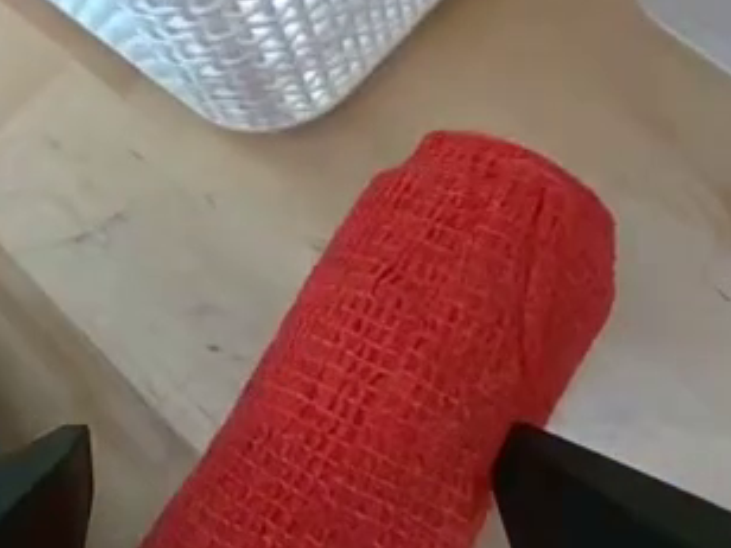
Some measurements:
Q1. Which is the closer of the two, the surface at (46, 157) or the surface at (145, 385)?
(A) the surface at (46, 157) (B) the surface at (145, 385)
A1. (B)

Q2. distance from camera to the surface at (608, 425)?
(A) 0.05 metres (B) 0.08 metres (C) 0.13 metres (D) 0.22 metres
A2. (C)

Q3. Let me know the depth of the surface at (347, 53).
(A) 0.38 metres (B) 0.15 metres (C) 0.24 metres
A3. (B)

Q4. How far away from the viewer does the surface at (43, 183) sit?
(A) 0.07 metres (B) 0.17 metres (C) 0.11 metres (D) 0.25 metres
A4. (B)

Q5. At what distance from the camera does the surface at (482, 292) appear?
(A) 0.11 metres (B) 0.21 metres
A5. (A)

